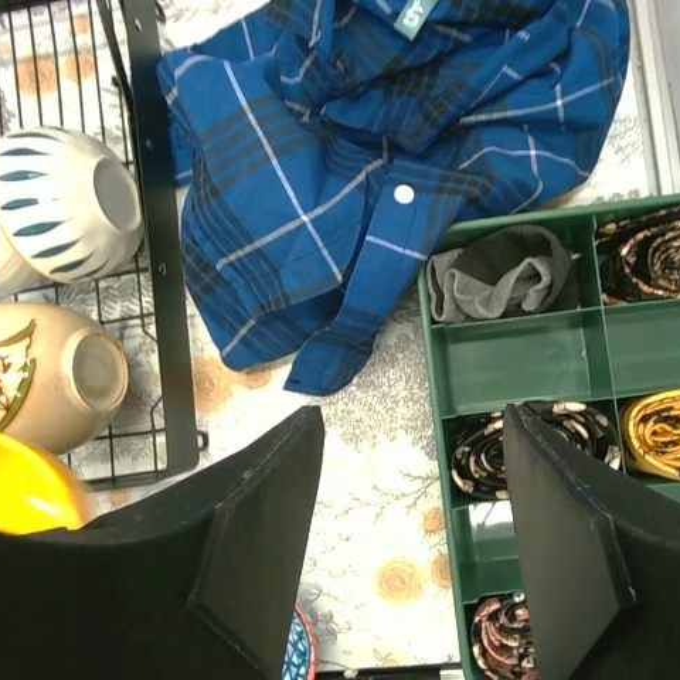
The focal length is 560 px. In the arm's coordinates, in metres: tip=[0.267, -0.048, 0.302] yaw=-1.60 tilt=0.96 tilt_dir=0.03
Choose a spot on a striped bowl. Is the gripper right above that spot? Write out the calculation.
Striped bowl: at (65, 197)
Where the gripper would land: (443, 403)
Offset right in the image ≈ -0.245 m
Offset up in the image ≈ 0.132 m
Image right, in the arm's axes = (cos(yaw), sin(yaw)) = (cos(-1.60), sin(-1.60)) = (-0.029, -1.000)
Image up, in the arm's axes = (-sin(yaw), cos(yaw)) = (1.000, -0.029)
Move = offset right × image right + offset up × image up = -0.245 × (-0.029, -1.000) + 0.132 × (1.000, -0.029) = (0.139, 0.241) m
New position = tip + move = (0.267, -0.048) + (0.139, 0.241) = (0.406, 0.193) m
Distance to move = √(0.139² + 0.241²) = 0.278 m
Lined up (within 0.02 m)? 0.278 ≥ 0.02, so no
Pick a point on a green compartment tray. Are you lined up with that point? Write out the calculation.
Green compartment tray: at (594, 353)
Where the gripper would land: (443, 403)
Offset right in the image ≈ 0.107 m
Offset up in the image ≈ 0.035 m
Image right, in the arm's axes = (cos(yaw), sin(yaw)) = (cos(-1.60), sin(-1.60)) = (-0.029, -1.000)
Image up, in the arm's axes = (-sin(yaw), cos(yaw)) = (1.000, -0.029)
Move = offset right × image right + offset up × image up = 0.107 × (-0.029, -1.000) + 0.035 × (1.000, -0.029) = (0.032, -0.108) m
New position = tip + move = (0.267, -0.048) + (0.032, -0.108) = (0.299, -0.156) m
Distance to move = √(0.032² + (-0.108)²) = 0.113 m
Lined up (within 0.02 m)? 0.113 ≥ 0.02, so no
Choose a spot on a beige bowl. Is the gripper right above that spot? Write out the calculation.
Beige bowl: at (43, 369)
Where the gripper would land: (443, 403)
Offset right in the image ≈ -0.253 m
Offset up in the image ≈ 0.020 m
Image right, in the arm's axes = (cos(yaw), sin(yaw)) = (cos(-1.60), sin(-1.60)) = (-0.029, -1.000)
Image up, in the arm's axes = (-sin(yaw), cos(yaw)) = (1.000, -0.029)
Move = offset right × image right + offset up × image up = -0.253 × (-0.029, -1.000) + 0.020 × (1.000, -0.029) = (0.027, 0.252) m
New position = tip + move = (0.267, -0.048) + (0.027, 0.252) = (0.294, 0.204) m
Distance to move = √(0.027² + 0.252²) = 0.253 m
Lined up (within 0.02 m)? 0.253 ≥ 0.02, so no
